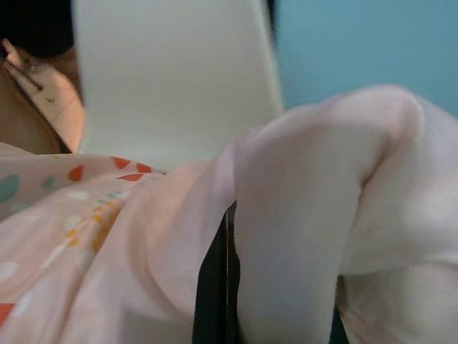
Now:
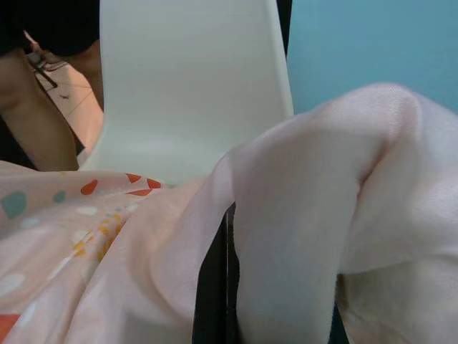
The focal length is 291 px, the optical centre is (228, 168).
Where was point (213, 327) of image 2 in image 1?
on the gripper
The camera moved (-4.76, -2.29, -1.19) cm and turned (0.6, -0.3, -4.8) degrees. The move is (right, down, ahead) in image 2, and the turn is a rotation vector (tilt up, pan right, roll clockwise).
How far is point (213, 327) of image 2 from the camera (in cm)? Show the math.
Same point in image 1: it moves with the camera, so can't triangulate
Depth ≈ 6.3 cm
